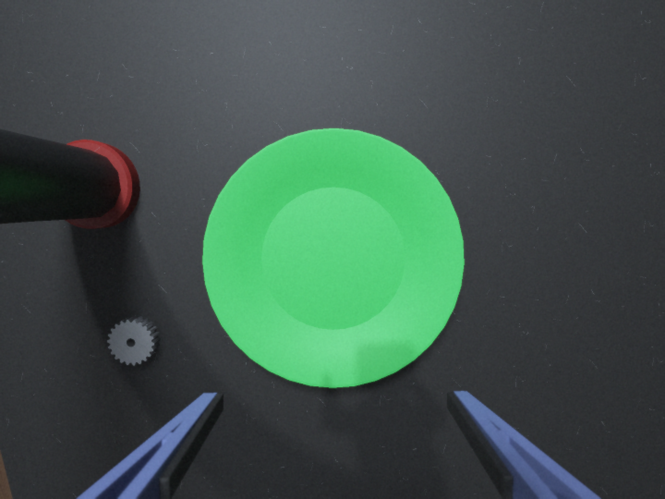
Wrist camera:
Teleop check: in the wrist view, should I jog up or down to line up with the spot at pixel (334, 254), and how far (metres)? A rough figure will do. Format: JSON Positive means down.
Answer: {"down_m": -0.02}
right of the claw: the gear @ (134, 340)? Format: JSON
Answer: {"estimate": false}
If I want the fingers aimed exactly at the spot at pixel (355, 265), how do I shift them without going forward (metres)? A rough figure will do. Format: JSON Count left and down as positive.
Answer: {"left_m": -0.02, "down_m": -0.01}
Does the TCP fall short of the gear @ (134, 340) after 0.2 meters along its heading? Format: JSON
Answer: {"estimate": true}
lateral offset of the spot at pixel (480, 41) from the gripper fingers (metres)? A rough figure will do. Format: JSON Positive means left.
Answer: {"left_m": -0.15}
